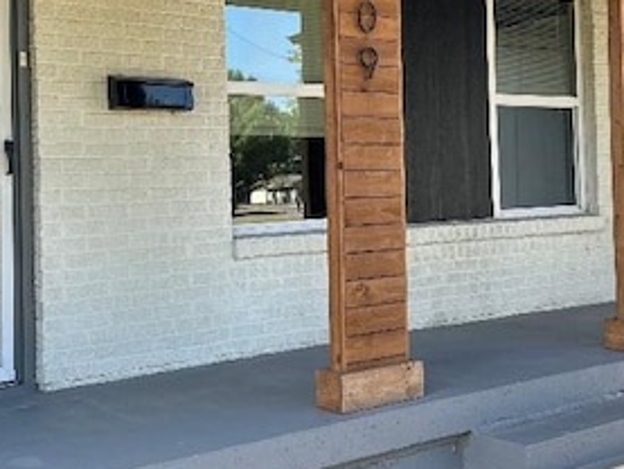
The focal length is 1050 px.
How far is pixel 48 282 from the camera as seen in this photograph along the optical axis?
15.3ft

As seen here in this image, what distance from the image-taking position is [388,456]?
3954 mm

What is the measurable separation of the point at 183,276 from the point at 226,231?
1.05 ft

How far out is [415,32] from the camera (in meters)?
6.09

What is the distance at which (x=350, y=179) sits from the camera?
13.0 feet

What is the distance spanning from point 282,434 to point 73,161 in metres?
1.73

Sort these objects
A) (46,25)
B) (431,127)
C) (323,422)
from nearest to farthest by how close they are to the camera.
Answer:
(323,422), (46,25), (431,127)

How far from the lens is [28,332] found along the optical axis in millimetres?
4682

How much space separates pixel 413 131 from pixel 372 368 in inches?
93.4

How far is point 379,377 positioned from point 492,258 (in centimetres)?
252

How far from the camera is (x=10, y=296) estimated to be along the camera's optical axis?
467 cm

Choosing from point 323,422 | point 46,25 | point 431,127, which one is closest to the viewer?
point 323,422

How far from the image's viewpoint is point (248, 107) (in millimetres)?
5432

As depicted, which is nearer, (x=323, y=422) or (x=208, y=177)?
(x=323, y=422)

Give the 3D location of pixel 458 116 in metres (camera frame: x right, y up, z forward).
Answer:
(0.89, 0.72, 6.31)

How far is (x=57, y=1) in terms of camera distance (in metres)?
4.64

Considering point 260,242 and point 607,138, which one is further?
point 607,138

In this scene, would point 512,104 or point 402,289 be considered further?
point 512,104

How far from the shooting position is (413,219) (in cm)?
609

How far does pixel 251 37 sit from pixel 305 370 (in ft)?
5.81

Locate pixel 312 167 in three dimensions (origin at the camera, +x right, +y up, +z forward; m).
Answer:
(0.00, 0.36, 5.67)

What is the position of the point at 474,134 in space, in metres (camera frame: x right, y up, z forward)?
(1.00, 0.62, 6.39)

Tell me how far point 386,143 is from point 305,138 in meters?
1.62
